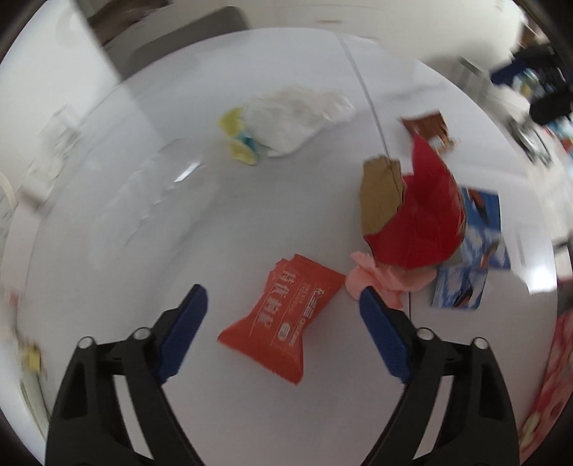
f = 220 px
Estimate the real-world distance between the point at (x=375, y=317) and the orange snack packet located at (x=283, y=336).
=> That's roughly 5.5 centimeters.
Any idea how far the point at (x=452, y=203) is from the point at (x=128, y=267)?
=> I'd say 26.4 centimeters.
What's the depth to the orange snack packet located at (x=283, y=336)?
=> Its depth is about 11.8 centimeters.
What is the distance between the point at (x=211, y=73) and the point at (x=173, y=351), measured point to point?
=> Best guess: 42.1 centimeters.
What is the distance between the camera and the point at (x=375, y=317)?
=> The point at (x=375, y=317) sits about 8.8 centimeters away.
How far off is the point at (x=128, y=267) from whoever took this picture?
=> About 18.0 centimeters.
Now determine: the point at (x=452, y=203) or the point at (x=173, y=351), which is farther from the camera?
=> The point at (x=452, y=203) lies farther out.
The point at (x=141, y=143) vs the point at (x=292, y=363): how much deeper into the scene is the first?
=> It's 14.7 centimeters deeper.
